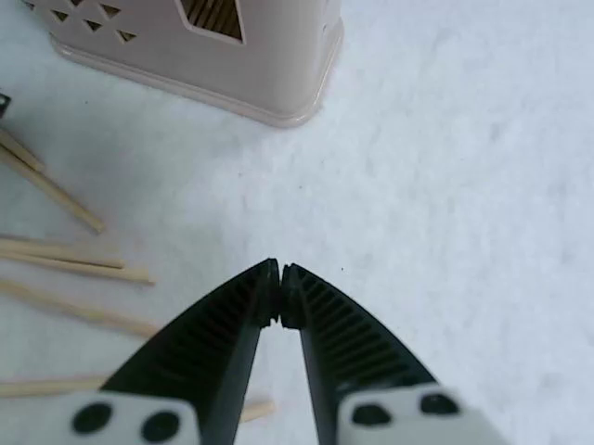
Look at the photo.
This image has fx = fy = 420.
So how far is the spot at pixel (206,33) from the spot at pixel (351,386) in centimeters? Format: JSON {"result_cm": 13.6}
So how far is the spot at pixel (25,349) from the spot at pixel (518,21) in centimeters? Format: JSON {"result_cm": 29.2}
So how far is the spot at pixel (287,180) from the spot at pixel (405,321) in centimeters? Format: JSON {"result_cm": 8.6}
